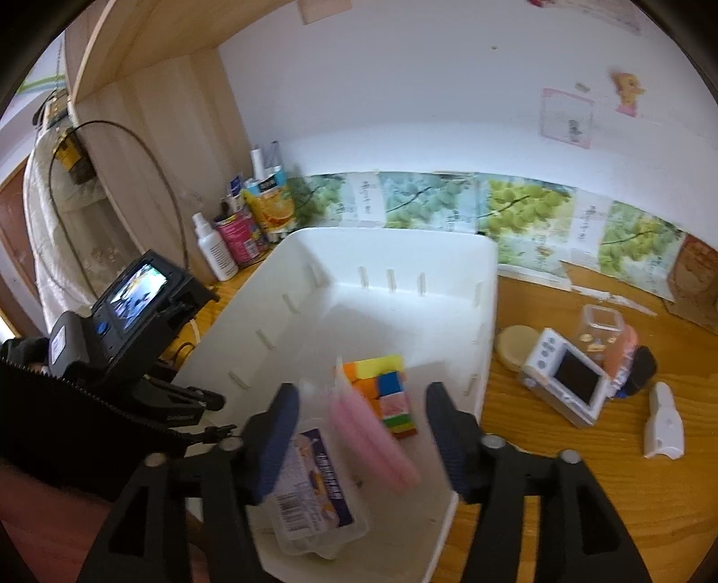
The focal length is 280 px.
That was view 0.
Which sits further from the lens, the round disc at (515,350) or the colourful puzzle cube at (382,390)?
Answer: the round disc
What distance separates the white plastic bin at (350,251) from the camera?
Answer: 328 mm
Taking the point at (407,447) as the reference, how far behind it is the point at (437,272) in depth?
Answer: 87 mm
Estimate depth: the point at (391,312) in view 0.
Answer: 324 mm
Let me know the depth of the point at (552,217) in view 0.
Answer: 318 mm
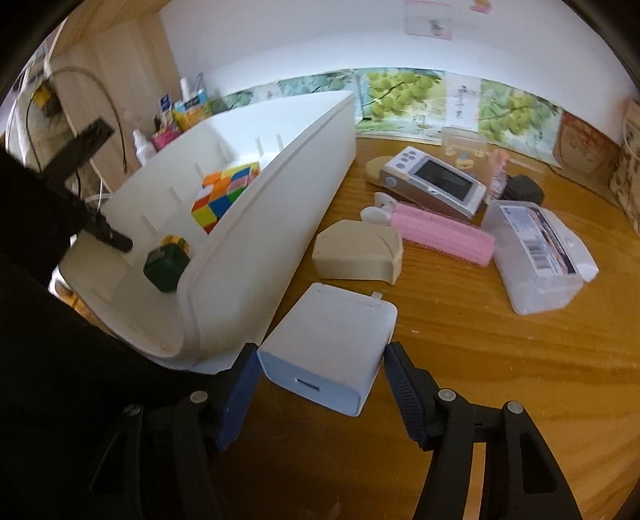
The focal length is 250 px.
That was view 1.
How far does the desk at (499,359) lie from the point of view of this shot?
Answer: 121 mm
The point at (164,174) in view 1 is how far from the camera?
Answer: 259 mm
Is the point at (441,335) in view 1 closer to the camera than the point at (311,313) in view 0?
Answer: yes
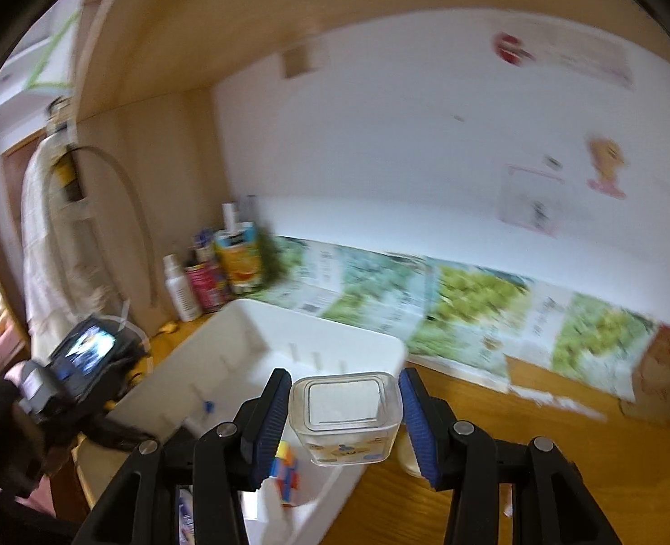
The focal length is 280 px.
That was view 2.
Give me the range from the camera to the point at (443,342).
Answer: 365 mm
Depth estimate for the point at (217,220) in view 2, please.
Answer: 559 mm
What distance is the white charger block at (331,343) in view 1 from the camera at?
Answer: 107 mm
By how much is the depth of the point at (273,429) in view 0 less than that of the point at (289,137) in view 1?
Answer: 218 mm
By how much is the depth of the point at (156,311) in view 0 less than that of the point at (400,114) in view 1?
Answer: 217 mm
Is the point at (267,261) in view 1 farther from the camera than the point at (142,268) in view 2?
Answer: no
